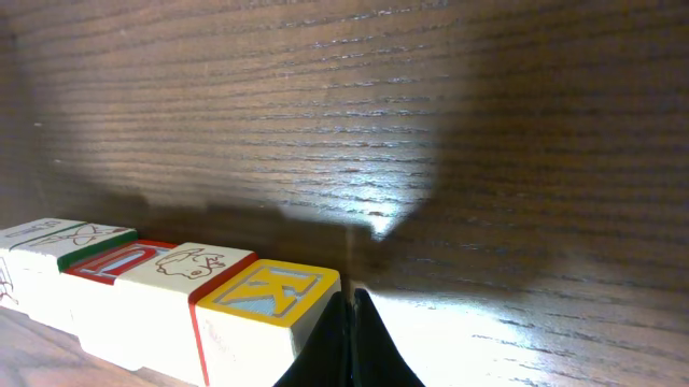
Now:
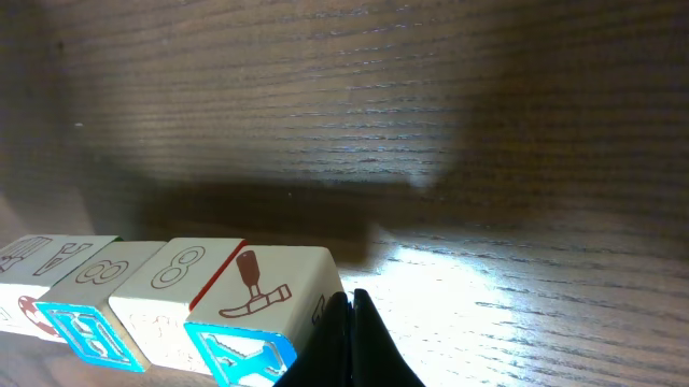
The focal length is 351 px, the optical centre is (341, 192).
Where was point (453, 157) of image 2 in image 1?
[447, 169]
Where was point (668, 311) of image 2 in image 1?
out of view
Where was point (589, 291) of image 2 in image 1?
[606, 329]
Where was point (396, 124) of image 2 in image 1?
[380, 129]
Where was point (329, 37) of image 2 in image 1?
[303, 26]
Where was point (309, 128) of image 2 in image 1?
[282, 132]
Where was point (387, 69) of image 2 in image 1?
[369, 64]
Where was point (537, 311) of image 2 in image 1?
[543, 348]
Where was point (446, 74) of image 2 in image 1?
[438, 71]
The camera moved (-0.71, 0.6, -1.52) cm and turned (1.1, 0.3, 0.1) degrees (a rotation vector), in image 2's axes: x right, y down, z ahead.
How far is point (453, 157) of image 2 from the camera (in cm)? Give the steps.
Match in image 1: (447, 169)
Lens distortion: small
Corrected for the turn = (447, 169) rotated by (-1.1, -0.3, -0.1) degrees = (445, 176)
Disparity in y = 176 − 157 = 19 px
Pixels from centre = 176 − 192 = -16 px
Depth = (focal length × move down − pixels from centre × move ahead) / disparity = (351 × 0.6 − (-16) × (-1.52)) / 19 = (210.6 − 24.32) / 19 = 186.28 / 19 = 9.8 cm
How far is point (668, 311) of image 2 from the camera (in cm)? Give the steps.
Match in image 1: out of view, so can't triangulate
Depth by eye ≈ 9.0 cm
